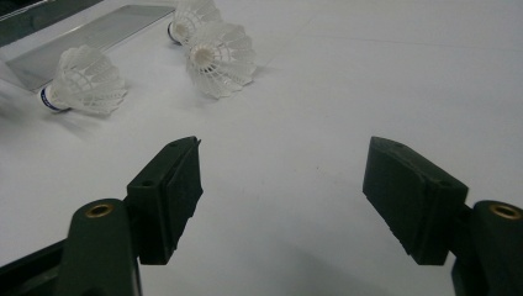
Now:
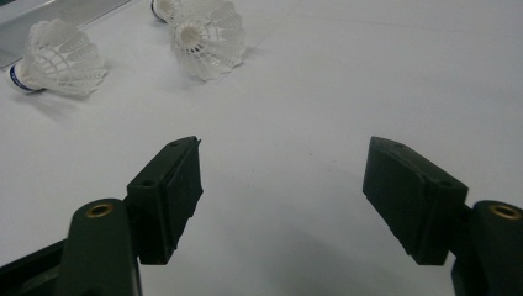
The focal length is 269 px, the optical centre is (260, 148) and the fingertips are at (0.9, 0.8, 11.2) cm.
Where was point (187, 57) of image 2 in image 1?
[201, 77]
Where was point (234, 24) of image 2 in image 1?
[245, 45]
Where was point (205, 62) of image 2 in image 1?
[217, 81]
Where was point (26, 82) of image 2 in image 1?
[55, 102]
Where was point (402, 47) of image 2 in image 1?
[407, 63]
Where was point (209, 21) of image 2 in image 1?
[221, 43]
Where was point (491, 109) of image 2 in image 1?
[494, 119]
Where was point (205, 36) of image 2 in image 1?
[217, 57]
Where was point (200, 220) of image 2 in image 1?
[205, 228]
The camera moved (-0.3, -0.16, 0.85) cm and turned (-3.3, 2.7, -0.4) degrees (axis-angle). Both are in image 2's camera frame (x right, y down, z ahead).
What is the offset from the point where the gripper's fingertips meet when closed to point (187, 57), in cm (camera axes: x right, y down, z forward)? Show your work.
In image 1: (201, 77)
Lens distortion: small
With the camera's turn undone = (201, 77) rotated by (3.3, -2.7, 0.4) degrees = (187, 59)
Shift in y = 59 − 57 = 2 px, too small to triangulate
Estimated depth ≈ 21.6 cm
Right of the camera = (x − centre x) × depth / focal length = (187 − 260) × 21.6 / 269 = -5.9 cm
Down from the camera = (y − centre y) × depth / focal length = (57 − 148) × 21.6 / 269 = -7.3 cm
From the fingertips = (right, down, depth) − fingertips = (-5.9, -7.3, 21.6) − (0.9, 0.8, 11.2) = (-6.8, -8.1, 10.4) cm
Between the fingers? no
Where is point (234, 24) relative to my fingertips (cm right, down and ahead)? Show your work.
In image 1: (245, 45)
Lens distortion: small
With the camera's turn undone = (245, 45) rotated by (3.3, -2.7, 0.4) degrees = (233, 26)
Shift in y = 26 − 24 = 2 px, too small to triangulate
Estimated depth ≈ 22.0 cm
Right of the camera ≈ -2.1 cm
Down from the camera ≈ -10.3 cm
From the fingertips = (right, down, depth) − fingertips = (-2.1, -10.3, 22.0) − (0.9, 0.8, 11.2) = (-3.0, -11.1, 10.8) cm
Between the fingers? no
